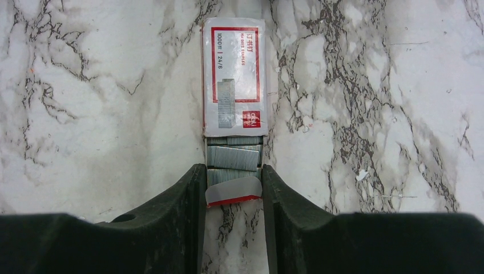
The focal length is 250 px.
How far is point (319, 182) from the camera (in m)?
0.164
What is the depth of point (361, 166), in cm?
16.9
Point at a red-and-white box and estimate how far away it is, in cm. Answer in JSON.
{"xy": [232, 35], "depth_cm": 14.2}
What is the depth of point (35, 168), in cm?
14.2
